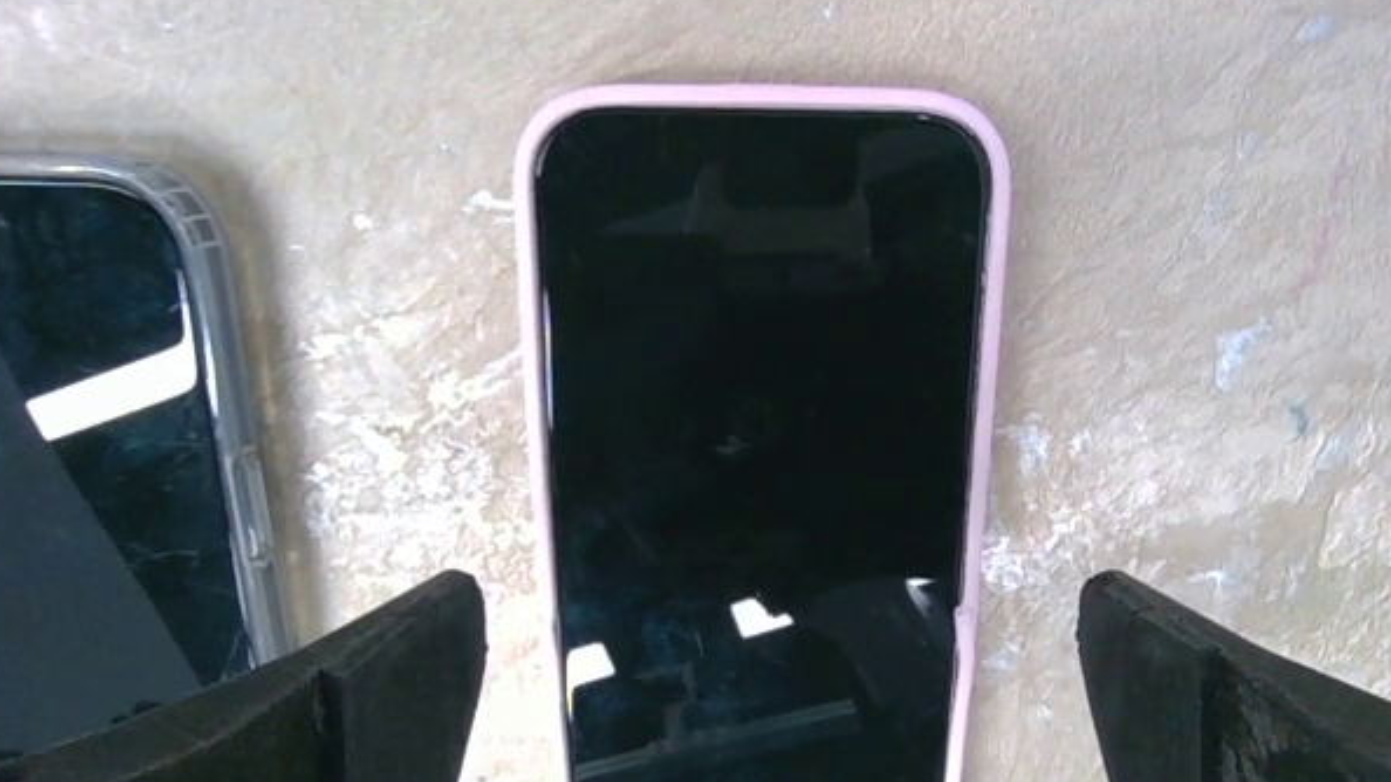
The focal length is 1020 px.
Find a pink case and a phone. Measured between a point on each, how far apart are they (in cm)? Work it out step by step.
Pink case: pixel (741, 97), depth ≈ 15.3 cm
Phone: pixel (762, 225), depth ≈ 15.6 cm
Difference in the image plane ≈ 1.9 cm
Depth difference = 15.6 - 15.3 = 0.3 cm
Distance = √(difference in the image plane² + depth difference²) = √(1.9² + 0.3²) = 1.9 cm
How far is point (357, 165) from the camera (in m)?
0.161
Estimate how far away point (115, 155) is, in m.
0.160
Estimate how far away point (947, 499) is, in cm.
17.2
